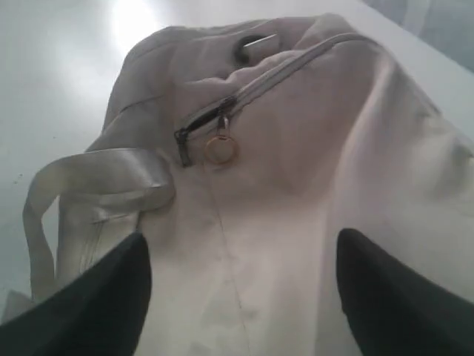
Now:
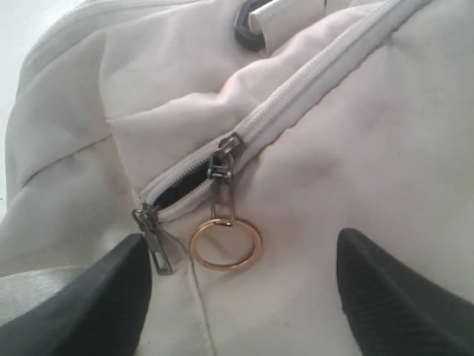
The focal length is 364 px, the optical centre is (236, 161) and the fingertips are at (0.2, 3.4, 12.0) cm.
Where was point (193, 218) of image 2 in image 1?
[206, 137]
